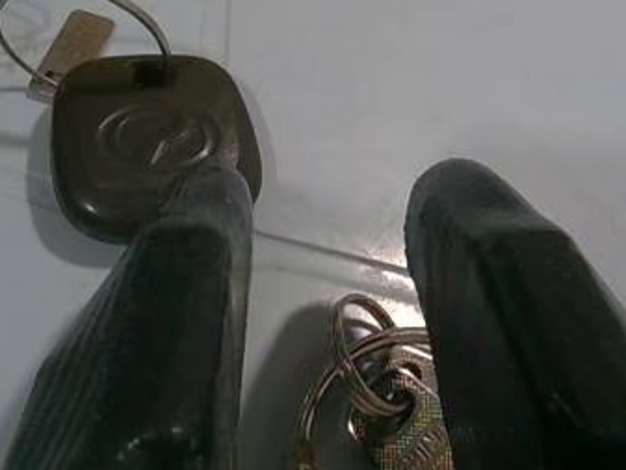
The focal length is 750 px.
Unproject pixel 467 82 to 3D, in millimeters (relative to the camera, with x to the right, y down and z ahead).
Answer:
(32, -32, 154)

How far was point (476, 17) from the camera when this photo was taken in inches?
6.42

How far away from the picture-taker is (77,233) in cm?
11.7

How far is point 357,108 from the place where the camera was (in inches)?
5.60

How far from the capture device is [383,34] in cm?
15.3

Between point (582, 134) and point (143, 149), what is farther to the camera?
point (582, 134)

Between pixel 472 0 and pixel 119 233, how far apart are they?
0.10 metres

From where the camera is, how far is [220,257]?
7.9cm

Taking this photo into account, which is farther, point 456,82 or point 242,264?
point 456,82

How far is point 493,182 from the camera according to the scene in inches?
4.08

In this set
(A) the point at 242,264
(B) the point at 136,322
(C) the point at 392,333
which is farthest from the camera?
(C) the point at 392,333

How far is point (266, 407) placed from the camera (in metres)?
0.11

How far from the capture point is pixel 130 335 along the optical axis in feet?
0.22

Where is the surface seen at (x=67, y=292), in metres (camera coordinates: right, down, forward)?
(-0.037, 0.009, 0.113)

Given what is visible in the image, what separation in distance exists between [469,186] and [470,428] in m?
0.03

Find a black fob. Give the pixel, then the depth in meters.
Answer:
(147,140), 0.117 meters

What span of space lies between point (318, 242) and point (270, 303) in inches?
0.57

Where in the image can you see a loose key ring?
[359,456]

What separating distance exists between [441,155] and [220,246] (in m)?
0.07
